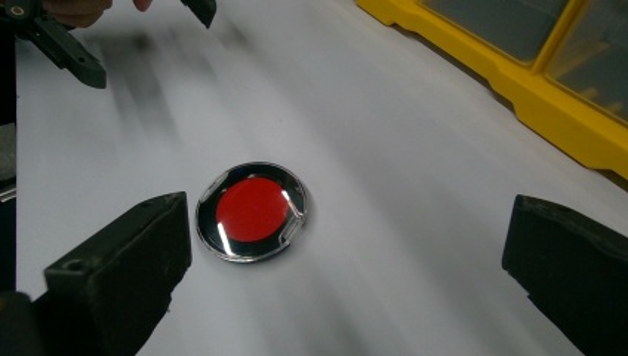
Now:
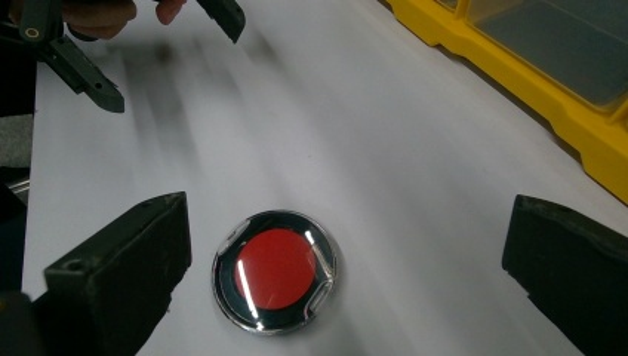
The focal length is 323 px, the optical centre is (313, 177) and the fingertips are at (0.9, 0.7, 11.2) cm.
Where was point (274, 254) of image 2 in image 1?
[251, 198]
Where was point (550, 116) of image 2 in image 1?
[487, 75]
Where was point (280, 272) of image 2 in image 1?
[256, 211]
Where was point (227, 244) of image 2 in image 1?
[208, 192]
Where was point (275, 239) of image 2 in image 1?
[252, 186]
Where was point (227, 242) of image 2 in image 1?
[208, 191]
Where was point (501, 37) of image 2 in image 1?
[444, 11]
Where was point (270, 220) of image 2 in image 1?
[247, 171]
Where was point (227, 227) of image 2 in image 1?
[207, 180]
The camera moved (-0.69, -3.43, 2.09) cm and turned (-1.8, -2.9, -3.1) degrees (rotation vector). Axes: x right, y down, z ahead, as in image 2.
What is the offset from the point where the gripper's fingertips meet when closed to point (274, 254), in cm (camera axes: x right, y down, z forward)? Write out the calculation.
In image 1: (251, 198)
Lens distortion: small
Corrected for the turn = (251, 198) rotated by (1.8, 2.9, 3.1) degrees = (267, 185)
Shift in y = 185 - 254 = -69 px
Pixels from centre = 185 - 177 = 8 px
Depth = (focal length × move down - pixels from centre × move ahead) / shift = (323 × (-3.43) - 8 × 2.09) / (-69) = (-1107.89 - 16.72) / (-69) = -1124.61 / (-69) = 16.3 cm
Right of the camera = (x - centre x) × depth / focal length = (274 - 313) × 16.3 / 323 = -2.0 cm
Down from the camera = (y - centre y) × depth / focal length = (254 - 177) × 16.3 / 323 = 3.9 cm
From the fingertips = (right, down, depth) - fingertips = (-2.0, 3.9, 16.3) - (0.9, 0.7, 11.2) = (-2.9, 3.2, 5.1) cm
Between the fingers? no
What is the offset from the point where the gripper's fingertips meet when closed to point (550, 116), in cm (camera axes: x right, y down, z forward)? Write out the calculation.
In image 1: (487, 75)
Lens distortion: small
Corrected for the turn = (487, 75) rotated by (1.8, 2.9, 3.1) degrees = (516, 71)
Shift in y = 71 - 116 = -45 px
Pixels from centre = 71 - 177 = -106 px
Depth = (focal length × move down - pixels from centre × move ahead) / shift = (323 × (-3.43) - (-106) × 2.09) / (-45) = (-1107.89 - (-221.54)) / (-45) = -886.35 / (-45) = 19.7 cm
Right of the camera ≈ 14.6 cm
Down from the camera ≈ -3.8 cm
From the fingertips = (right, down, depth) - fingertips = (14.6, -3.8, 19.7) - (0.9, 0.7, 11.2) = (13.7, -4.5, 8.5) cm
Between the fingers? no
